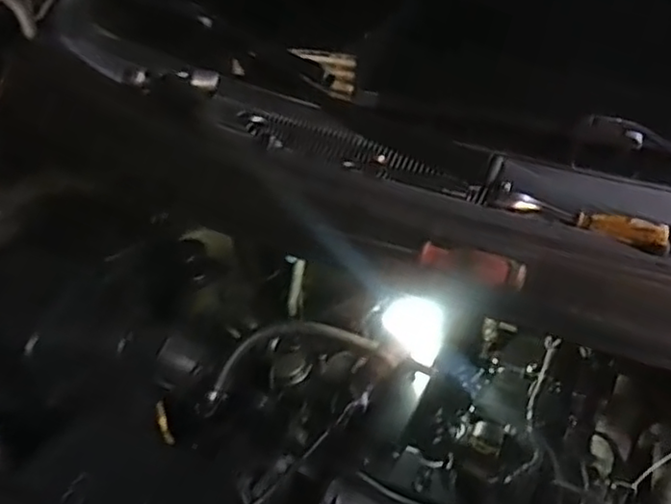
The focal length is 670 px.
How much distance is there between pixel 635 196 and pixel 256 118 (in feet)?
1.484

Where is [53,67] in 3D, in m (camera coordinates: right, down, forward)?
(-0.429, -0.285, 1.103)

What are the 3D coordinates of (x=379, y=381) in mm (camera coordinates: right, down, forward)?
(57, 158, 822)

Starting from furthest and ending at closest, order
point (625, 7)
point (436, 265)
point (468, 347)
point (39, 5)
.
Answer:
point (39, 5)
point (468, 347)
point (625, 7)
point (436, 265)

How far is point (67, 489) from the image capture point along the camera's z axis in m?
0.692

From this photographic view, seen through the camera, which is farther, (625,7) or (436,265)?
(625,7)

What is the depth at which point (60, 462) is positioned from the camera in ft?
2.323

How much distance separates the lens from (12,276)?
1.100 metres

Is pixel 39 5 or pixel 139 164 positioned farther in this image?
pixel 139 164

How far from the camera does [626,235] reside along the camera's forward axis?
0.631m

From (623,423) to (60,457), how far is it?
2.217 feet

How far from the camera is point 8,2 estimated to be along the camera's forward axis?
100.7 centimetres

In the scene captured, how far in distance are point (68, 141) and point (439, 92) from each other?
64.6cm

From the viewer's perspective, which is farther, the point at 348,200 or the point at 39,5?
the point at 39,5

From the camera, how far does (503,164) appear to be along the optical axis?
2.303 ft

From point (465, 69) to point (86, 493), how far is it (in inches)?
24.17

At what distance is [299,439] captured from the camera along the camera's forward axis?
80.8cm

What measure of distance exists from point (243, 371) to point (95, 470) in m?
0.341

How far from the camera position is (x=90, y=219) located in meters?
1.188

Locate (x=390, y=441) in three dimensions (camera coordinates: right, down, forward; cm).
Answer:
(6.7, 22.1, 78.0)

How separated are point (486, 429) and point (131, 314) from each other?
536 millimetres

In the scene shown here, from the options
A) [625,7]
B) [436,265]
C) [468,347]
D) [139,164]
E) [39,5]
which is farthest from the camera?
[139,164]

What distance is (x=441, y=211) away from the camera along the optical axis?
2.241 ft
